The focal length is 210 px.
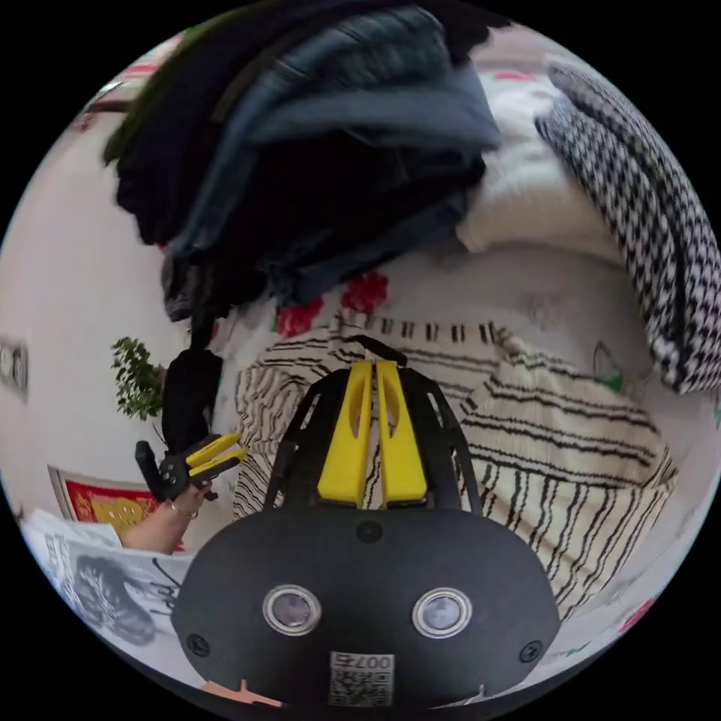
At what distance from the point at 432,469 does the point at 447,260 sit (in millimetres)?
215

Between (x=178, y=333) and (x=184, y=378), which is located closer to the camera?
(x=184, y=378)

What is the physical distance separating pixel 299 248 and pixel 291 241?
0.71 inches

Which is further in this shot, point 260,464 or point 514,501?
point 260,464

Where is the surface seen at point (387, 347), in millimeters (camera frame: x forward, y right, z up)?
(224, 25, 22)

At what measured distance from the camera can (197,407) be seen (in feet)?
1.610

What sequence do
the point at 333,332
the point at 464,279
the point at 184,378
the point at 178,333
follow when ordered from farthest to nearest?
the point at 178,333 → the point at 184,378 → the point at 333,332 → the point at 464,279

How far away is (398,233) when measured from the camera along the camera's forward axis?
0.199 meters

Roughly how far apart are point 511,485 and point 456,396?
0.088 m

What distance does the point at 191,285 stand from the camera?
0.344 m

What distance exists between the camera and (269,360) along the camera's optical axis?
1.232 feet

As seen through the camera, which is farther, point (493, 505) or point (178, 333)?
point (178, 333)

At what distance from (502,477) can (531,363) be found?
9.3 centimetres

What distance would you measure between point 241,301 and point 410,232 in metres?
0.487

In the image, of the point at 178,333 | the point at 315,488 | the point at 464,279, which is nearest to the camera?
the point at 315,488

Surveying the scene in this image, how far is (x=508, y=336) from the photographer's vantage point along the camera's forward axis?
0.154m

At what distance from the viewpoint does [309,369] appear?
297mm

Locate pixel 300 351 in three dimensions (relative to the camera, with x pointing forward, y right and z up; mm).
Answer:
(318, -98, 25)

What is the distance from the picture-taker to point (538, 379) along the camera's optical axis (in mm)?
133

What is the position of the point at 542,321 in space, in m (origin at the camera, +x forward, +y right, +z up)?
(0.137, 0.151, 0.039)

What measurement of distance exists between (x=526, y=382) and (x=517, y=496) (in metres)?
0.090

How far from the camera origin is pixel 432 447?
2.83 inches

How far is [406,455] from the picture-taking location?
2.73 inches
